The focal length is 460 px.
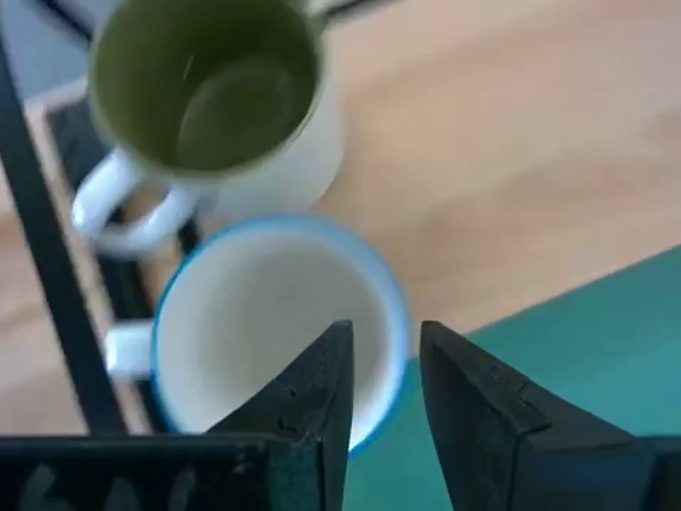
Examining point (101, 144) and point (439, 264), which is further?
point (101, 144)

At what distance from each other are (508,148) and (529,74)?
46 millimetres

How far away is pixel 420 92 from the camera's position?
0.267m

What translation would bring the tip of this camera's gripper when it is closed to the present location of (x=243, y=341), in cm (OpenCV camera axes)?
(-4.7, 1.1, 5.8)

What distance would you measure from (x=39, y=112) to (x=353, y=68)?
0.704 feet

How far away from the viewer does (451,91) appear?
266mm

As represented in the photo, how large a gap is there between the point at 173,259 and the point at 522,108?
240 mm

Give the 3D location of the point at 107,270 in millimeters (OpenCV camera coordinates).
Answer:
(-153, 10, 303)

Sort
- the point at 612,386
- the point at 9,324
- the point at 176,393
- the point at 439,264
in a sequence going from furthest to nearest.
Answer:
the point at 9,324 > the point at 612,386 > the point at 439,264 > the point at 176,393

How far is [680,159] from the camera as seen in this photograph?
0.832 ft

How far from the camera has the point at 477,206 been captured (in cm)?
25.8

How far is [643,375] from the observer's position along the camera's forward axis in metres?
0.283

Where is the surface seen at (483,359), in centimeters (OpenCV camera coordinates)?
(2.6, 1.9, 8.3)

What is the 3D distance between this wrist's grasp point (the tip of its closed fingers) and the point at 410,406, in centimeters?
19.5

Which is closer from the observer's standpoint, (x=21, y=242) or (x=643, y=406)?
(x=643, y=406)

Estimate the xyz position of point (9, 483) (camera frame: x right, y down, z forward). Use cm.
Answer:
(-2.6, 1.8, 3.6)

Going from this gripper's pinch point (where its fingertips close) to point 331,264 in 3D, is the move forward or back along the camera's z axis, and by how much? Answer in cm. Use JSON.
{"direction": "forward", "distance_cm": 5.4}

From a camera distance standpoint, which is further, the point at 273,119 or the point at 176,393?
the point at 273,119

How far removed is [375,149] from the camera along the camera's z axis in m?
0.265

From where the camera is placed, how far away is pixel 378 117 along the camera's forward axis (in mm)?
267

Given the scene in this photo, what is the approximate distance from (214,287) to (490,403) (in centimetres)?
11.9

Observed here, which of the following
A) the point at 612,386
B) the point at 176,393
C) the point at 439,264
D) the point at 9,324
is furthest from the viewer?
the point at 9,324

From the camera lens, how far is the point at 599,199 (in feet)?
0.834

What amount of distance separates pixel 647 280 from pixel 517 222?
0.109m

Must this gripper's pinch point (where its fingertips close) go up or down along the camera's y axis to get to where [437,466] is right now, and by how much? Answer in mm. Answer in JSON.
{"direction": "down", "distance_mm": 110}

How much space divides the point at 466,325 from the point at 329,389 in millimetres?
193

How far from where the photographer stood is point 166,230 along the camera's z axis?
243 millimetres
